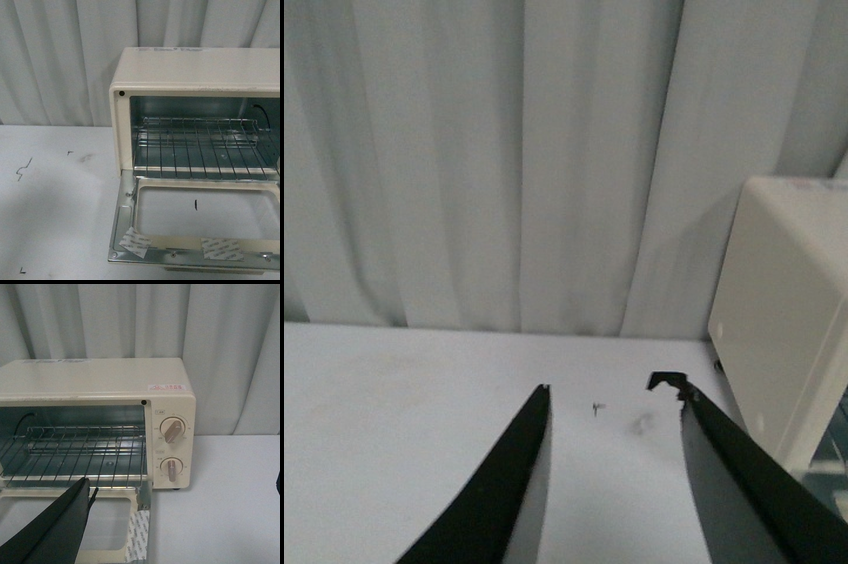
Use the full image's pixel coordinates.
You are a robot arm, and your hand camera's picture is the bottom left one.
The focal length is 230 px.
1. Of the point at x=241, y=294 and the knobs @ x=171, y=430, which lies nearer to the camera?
The knobs @ x=171, y=430 is closer to the camera.
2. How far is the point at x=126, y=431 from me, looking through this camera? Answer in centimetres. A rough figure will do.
That's 52 cm.
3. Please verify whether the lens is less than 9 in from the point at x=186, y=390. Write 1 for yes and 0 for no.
0
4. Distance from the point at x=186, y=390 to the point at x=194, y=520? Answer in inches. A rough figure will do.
Roughly 8 in in a straight line.
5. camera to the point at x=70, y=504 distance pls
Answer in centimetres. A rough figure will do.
Maybe 8 cm.
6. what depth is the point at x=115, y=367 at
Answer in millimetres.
434 mm from the camera.
